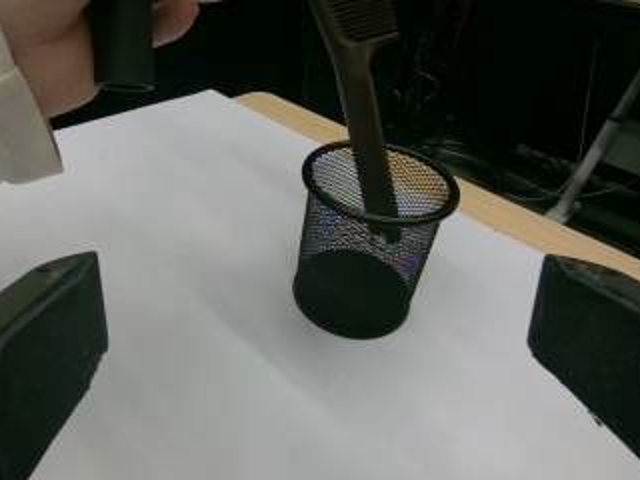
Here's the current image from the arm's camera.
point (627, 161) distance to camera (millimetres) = 1451
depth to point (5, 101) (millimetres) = 130
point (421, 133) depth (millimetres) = 1975
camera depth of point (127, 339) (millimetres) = 257
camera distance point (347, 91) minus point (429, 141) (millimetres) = -1719
